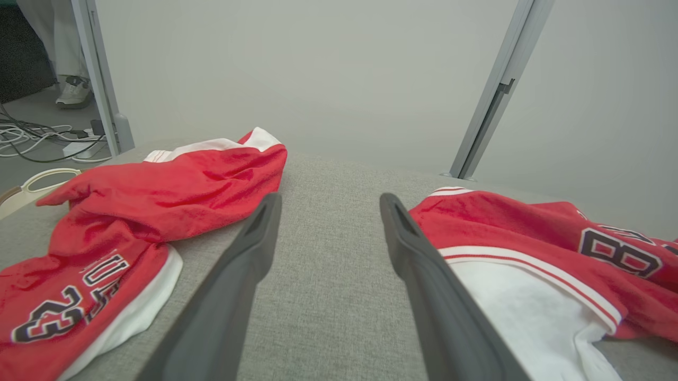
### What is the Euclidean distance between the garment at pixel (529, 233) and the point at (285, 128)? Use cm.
~62 cm

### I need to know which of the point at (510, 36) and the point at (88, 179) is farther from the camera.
the point at (510, 36)

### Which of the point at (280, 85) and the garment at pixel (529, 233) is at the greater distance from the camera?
the point at (280, 85)

